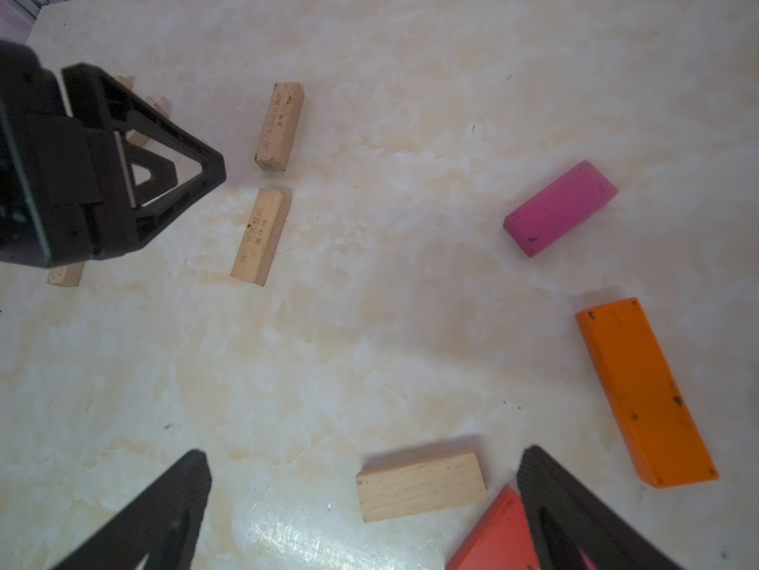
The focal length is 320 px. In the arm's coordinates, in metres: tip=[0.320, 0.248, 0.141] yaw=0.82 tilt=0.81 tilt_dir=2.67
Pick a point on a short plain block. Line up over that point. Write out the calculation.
Short plain block: at (420, 484)
Going straight down, the gripper lands at: (413, 428)
Gap right in the picture ~ 0.004 m
Gap up in the picture ~ -0.028 m
Picture right, in the arm's axes = (cos(yaw), sin(yaw)) = (cos(0.82), sin(0.82)) = (0.682, 0.731)
Picture up, in the arm's axes = (-sin(yaw), cos(yaw)) = (-0.731, 0.682)
Move = gap right * picture right + gap up * picture up = 0.004 * (0.682, 0.731) + (-0.028) * (-0.731, 0.682) = (0.023, -0.016) m
New position = tip + move = (0.320, 0.248) + (0.023, -0.016) = (0.343, 0.232) m
Length of the move = sqrt(0.023**2 + (-0.016)**2) = 0.028 m
Lined up before the move (within 0.02 m)? 0.028 >= 0.02, so no
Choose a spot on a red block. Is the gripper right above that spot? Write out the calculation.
Red block: at (494, 537)
Going straight down, the gripper lands at: (413, 428)
Gap right in the picture ~ 0.044 m
Gap up in the picture ~ -0.050 m
Picture right, in the arm's axes = (cos(yaw), sin(yaw)) = (cos(0.82), sin(0.82)) = (0.682, 0.731)
Picture up, in the arm's axes = (-sin(yaw), cos(yaw)) = (-0.731, 0.682)
Move = gap right * picture right + gap up * picture up = 0.044 * (0.682, 0.731) + (-0.050) * (-0.731, 0.682) = (0.067, -0.002) m
New position = tip + move = (0.320, 0.248) + (0.067, -0.002) = (0.387, 0.246) m
Length of the move = sqrt(0.067**2 + (-0.002)**2) = 0.067 m
Lined up (within 0.02 m)? 0.067 >= 0.02, so no
